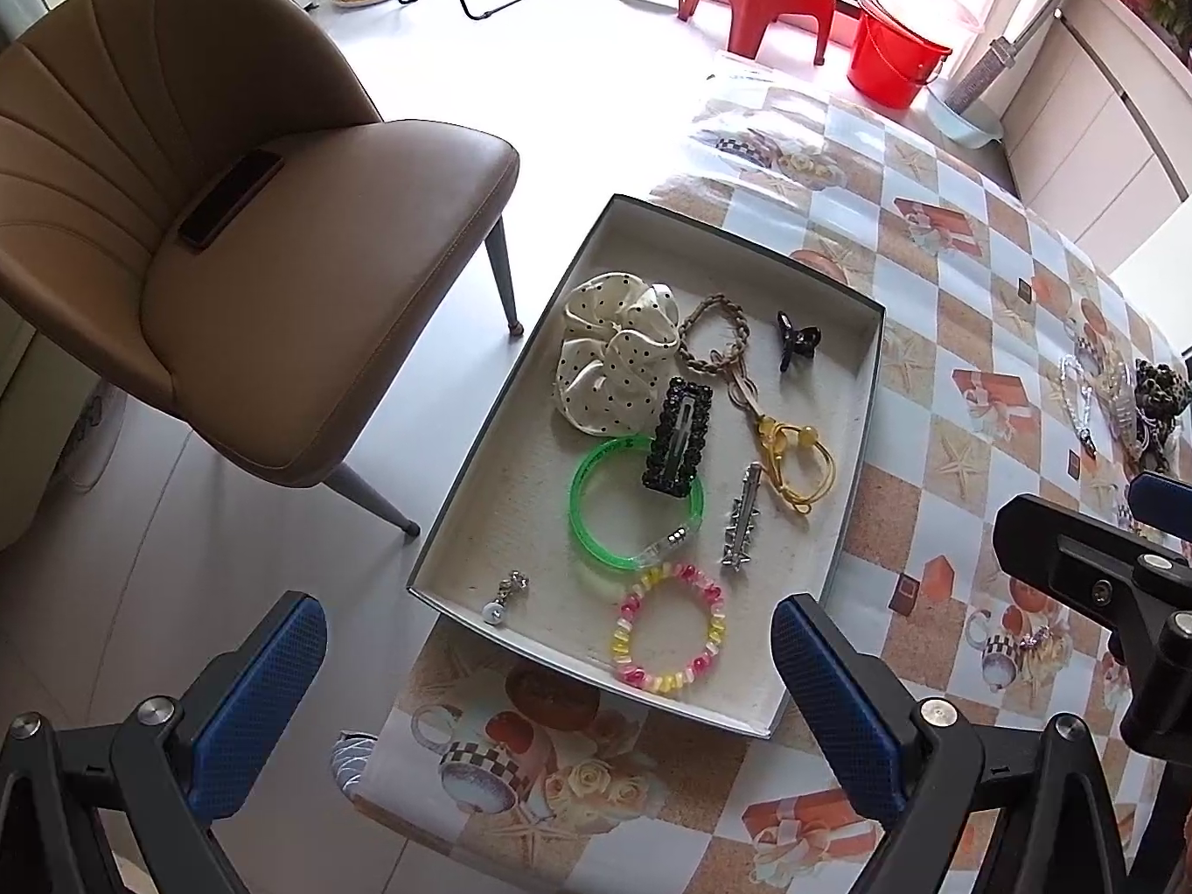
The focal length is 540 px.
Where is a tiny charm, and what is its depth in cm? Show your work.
Pixel: (515, 584)
Endpoints: (487, 623), (521, 574)
Apparent size = √((521 − 487)² + (623 − 574)²) = 60 px
Actual size ≈ 3.4 cm
Distance = focal length × actual size / apparent size = 540 × 3.4 / 60 = 30.6 cm
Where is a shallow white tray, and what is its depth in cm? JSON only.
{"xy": [500, 521], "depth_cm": 31.0}
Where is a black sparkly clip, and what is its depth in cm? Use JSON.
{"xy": [680, 434], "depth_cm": 30.6}
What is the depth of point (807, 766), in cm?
25.6
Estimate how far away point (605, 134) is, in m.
1.196
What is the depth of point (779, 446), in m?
0.313
